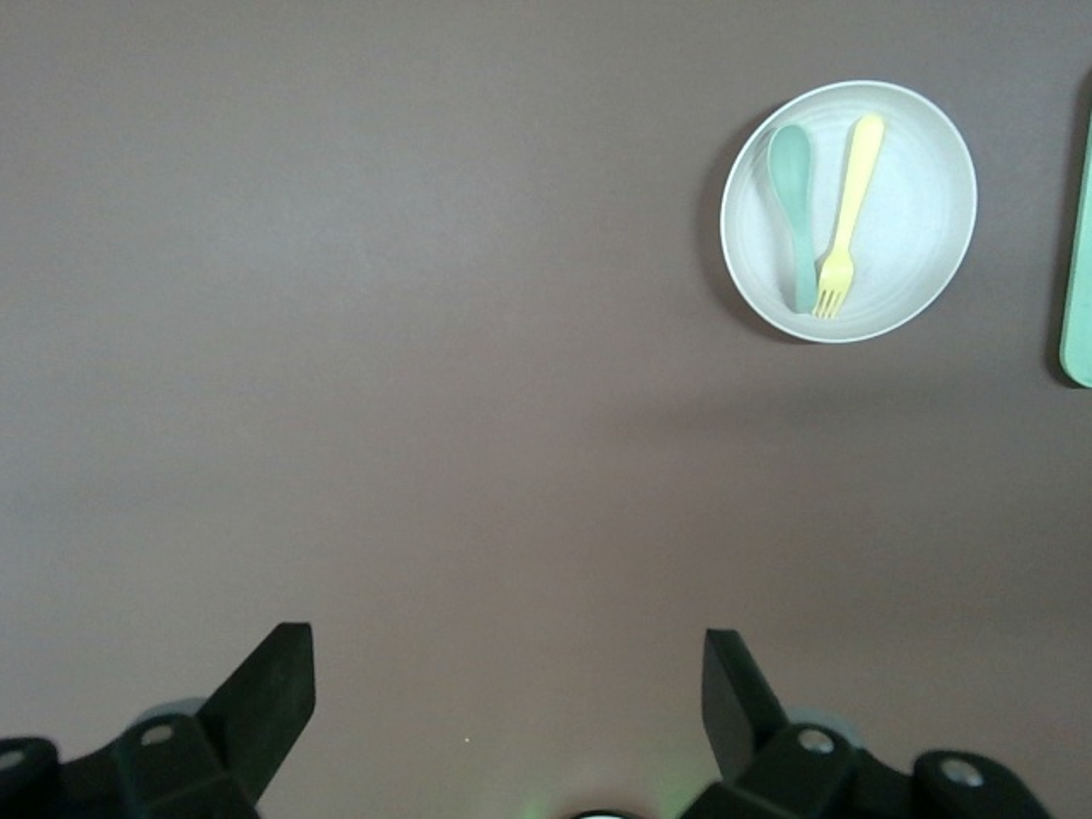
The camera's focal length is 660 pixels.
i wonder if the plate near (915, 226) is wider than 10 centimeters
Yes or no?
Yes
i need the depth for the fork near (836, 273)
Give it in cm. No need to be exact. Just the number.
54
So how far is the plate near (915, 226) from the fork near (836, 273) (cm)? No need to be exact. Just the number.
8
